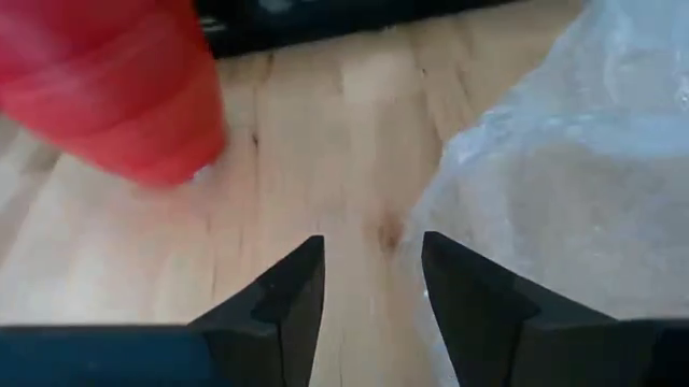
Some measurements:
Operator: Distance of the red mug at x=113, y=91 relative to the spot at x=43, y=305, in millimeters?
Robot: roughly 105 mm
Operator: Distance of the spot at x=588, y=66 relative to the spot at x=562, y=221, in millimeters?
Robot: roughly 103 mm
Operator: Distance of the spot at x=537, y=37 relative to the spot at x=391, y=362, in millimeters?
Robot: roughly 210 mm
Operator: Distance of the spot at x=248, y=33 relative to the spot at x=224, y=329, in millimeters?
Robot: roughly 236 mm
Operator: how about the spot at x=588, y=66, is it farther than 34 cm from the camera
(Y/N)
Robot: N
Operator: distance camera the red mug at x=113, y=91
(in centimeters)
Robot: roughly 14 cm
